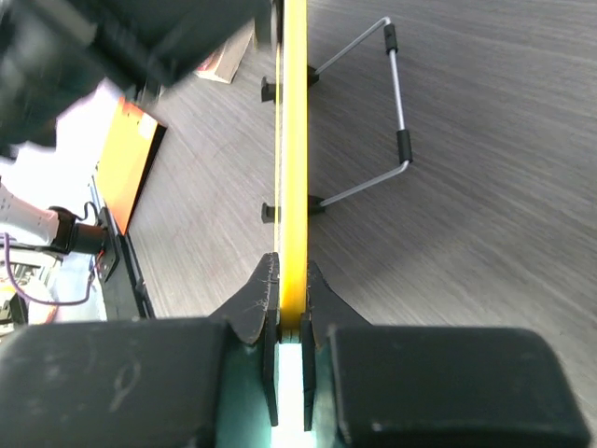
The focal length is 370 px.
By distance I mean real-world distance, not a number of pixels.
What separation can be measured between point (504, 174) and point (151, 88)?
0.236 m

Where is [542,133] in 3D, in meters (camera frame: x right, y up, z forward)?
(0.158, 0.059, 0.236)

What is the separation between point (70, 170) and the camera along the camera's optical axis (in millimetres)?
979

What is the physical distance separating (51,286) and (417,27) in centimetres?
116.8

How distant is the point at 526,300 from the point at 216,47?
248 millimetres

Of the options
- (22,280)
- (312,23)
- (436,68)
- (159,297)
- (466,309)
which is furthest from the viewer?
(22,280)

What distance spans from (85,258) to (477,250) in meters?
0.910

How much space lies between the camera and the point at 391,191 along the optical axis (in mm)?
308

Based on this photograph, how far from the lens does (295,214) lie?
9.3 cm

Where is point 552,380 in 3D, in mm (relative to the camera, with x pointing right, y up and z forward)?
(22, -13, 31)

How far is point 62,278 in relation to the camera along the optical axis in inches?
39.16

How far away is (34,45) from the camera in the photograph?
0.195 meters

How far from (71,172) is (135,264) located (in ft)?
1.622

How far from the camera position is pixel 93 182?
3.210 ft

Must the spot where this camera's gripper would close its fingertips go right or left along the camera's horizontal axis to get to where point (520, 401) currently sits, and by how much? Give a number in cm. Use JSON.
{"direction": "right", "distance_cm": 2.1}

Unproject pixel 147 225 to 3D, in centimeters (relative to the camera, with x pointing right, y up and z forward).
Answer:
(-27.5, -0.3, 65.9)

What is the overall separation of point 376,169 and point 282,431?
25.5 cm

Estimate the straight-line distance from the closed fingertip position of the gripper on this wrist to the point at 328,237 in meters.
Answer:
0.199

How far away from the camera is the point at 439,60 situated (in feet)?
0.985

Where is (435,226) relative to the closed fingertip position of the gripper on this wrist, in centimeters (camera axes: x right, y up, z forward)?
(10.5, 1.6, 12.5)

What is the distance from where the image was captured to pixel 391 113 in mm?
324

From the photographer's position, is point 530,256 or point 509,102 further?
point 509,102

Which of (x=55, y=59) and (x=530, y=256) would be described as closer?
(x=55, y=59)

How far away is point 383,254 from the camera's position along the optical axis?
0.986 ft

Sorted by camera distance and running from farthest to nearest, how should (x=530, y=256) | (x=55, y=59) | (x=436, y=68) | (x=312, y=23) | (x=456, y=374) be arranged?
(x=312, y=23) > (x=436, y=68) > (x=530, y=256) > (x=55, y=59) > (x=456, y=374)

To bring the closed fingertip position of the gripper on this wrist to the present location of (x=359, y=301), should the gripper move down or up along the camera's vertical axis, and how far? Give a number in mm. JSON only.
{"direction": "down", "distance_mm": 48}

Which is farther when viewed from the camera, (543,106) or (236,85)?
(236,85)
